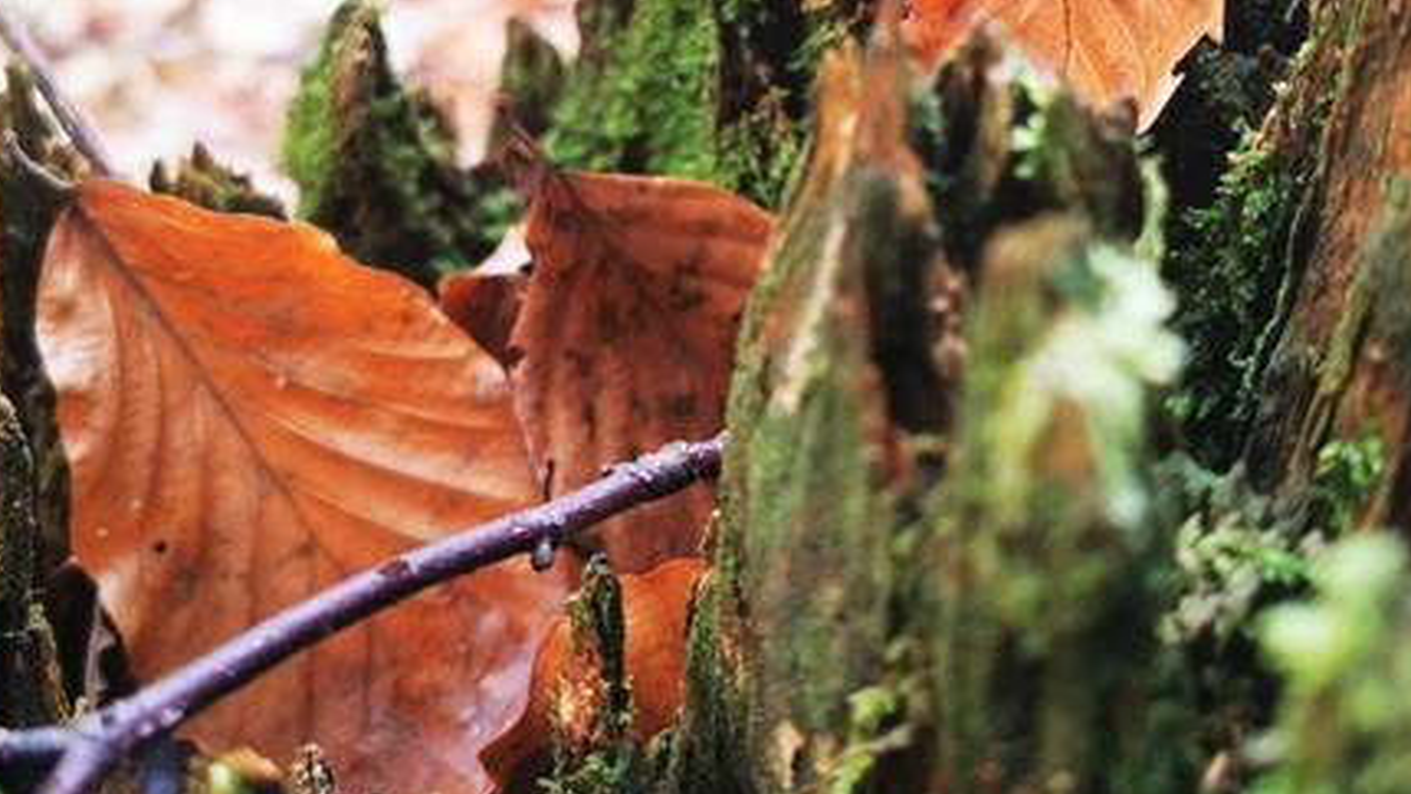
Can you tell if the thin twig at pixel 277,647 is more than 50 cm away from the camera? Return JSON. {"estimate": false}
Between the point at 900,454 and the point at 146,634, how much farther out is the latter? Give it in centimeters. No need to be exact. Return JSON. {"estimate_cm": 8}
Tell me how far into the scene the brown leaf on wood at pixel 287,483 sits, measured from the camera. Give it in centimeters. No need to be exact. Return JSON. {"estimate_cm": 26}
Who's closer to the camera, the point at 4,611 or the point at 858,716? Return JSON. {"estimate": "point at 858,716"}
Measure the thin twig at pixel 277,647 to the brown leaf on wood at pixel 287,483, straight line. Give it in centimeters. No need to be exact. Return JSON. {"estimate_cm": 5}
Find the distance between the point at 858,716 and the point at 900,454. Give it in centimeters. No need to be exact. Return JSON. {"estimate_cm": 2}
